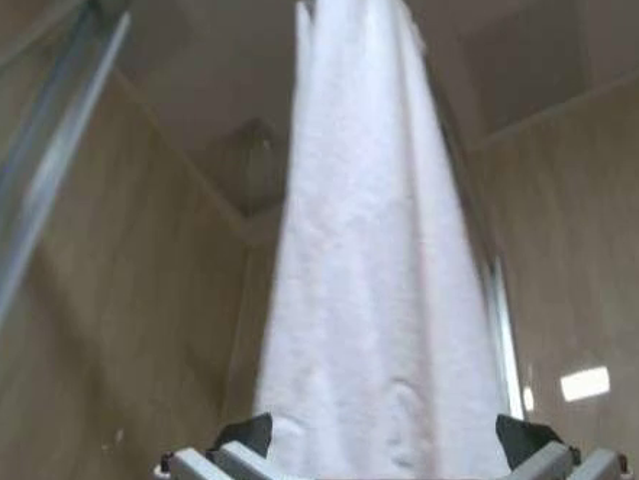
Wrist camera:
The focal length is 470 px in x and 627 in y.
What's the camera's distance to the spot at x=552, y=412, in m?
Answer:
0.95
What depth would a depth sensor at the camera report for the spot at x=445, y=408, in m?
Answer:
0.40
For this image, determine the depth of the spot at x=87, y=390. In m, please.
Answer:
1.10
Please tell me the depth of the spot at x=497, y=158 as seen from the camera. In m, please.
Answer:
1.34
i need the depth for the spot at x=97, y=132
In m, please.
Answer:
1.28
